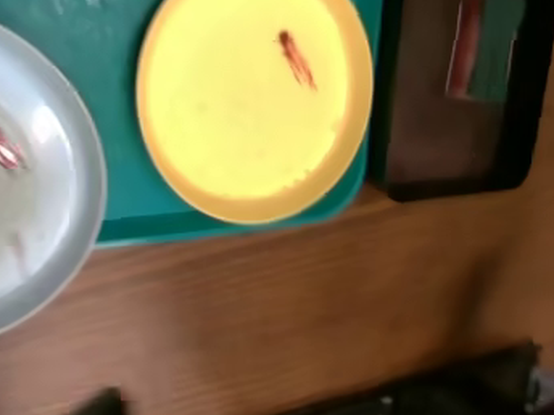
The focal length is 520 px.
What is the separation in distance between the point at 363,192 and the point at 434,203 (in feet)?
0.302

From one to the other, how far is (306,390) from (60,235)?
28.0 cm

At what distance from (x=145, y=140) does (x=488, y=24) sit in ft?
1.110

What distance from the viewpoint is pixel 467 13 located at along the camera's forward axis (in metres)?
0.467

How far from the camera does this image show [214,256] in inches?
16.10

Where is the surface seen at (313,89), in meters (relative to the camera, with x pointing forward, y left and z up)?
(0.406, -0.028, 0.091)

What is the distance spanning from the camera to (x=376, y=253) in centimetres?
49.1

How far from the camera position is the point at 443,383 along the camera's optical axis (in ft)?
1.844

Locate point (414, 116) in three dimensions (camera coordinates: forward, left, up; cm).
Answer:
(46.7, -12.2, 8.1)

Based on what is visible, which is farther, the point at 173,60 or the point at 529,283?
the point at 529,283

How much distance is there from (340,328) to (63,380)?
246 mm

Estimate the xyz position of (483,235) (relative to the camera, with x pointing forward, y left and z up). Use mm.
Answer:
(562, -223, -31)

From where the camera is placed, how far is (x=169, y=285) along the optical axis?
0.396m

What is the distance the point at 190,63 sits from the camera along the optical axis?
1.163ft

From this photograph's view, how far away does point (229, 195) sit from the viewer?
39.2 centimetres

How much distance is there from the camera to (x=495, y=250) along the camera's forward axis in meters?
0.580

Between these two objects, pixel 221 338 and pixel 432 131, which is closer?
pixel 221 338

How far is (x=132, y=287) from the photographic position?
0.381 m

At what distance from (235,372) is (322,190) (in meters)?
0.174

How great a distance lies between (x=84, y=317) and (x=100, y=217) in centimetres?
9.1

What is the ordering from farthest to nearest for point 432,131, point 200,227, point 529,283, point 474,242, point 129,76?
point 529,283 > point 474,242 > point 432,131 > point 200,227 > point 129,76

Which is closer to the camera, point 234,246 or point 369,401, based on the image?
point 234,246

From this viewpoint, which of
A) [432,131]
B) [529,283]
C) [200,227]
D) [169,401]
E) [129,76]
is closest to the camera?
[129,76]
